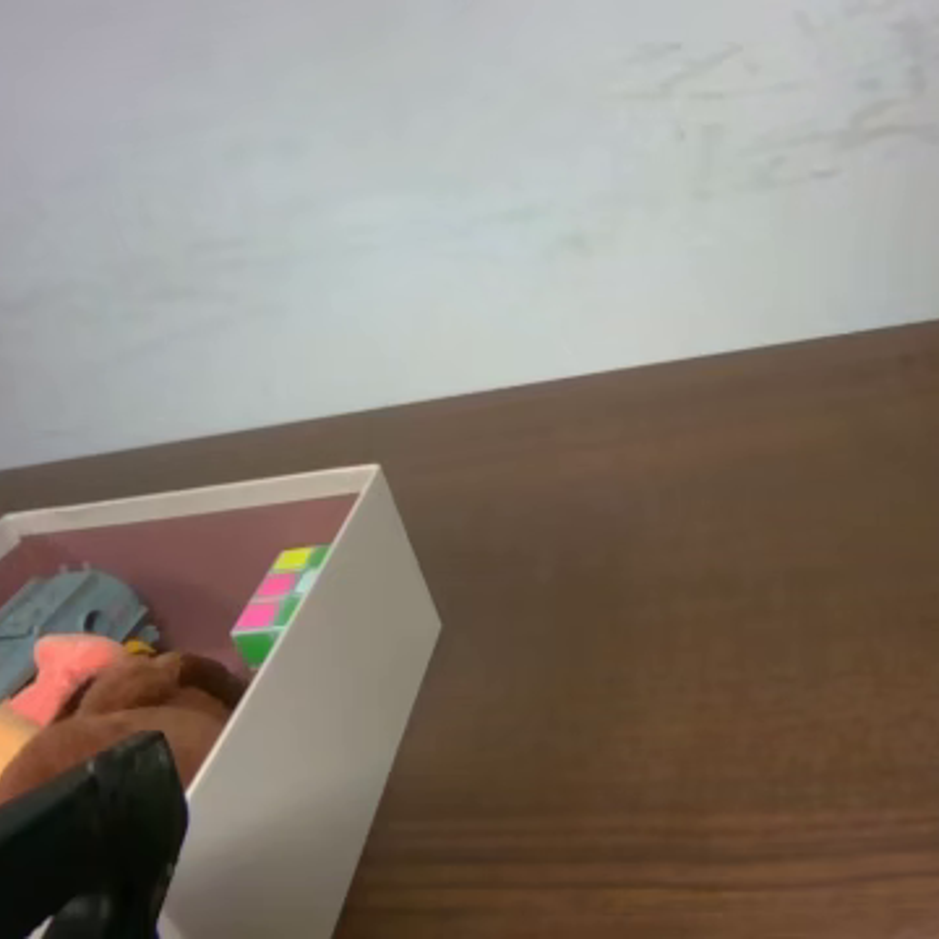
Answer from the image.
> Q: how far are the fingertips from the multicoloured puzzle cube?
around 0.295 metres
